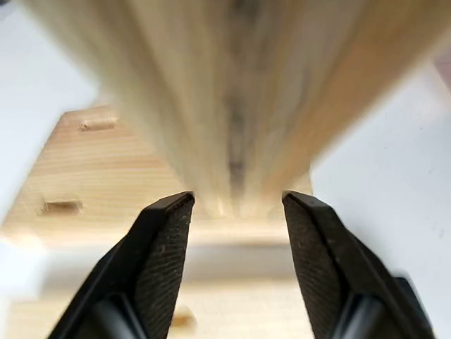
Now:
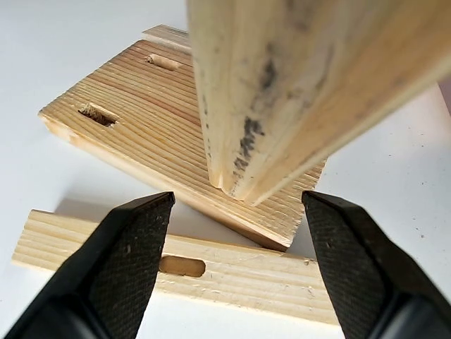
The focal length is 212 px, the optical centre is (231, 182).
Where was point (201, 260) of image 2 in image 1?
[192, 317]
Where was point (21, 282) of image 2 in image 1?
out of view
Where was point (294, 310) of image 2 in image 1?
out of view
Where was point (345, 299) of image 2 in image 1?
on the gripper
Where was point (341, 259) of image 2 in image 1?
on the gripper
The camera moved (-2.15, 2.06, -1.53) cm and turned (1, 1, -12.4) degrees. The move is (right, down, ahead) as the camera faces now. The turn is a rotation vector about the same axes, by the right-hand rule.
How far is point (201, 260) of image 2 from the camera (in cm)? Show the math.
Same point in image 1: (192, 317)
Lens distortion: small
Corrected for the turn = (192, 317) rotated by (-1, -1, 12.4) degrees = (159, 311)
Parallax in y = 311 - 260 = 51 px
Pixels from centre = 311 - 182 = 129 px
Depth = (focal length * move down - pixels from centre * move ahead) / parallax = (212 * 2.06 - 129 * (-1.53)) / 51 = (436.72 - (-197.37)) / 51 = 634.09 / 51 = 12.4 cm
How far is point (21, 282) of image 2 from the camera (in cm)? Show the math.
Same point in image 1: out of view, so can't triangulate
Estimated depth ~ 14.4 cm
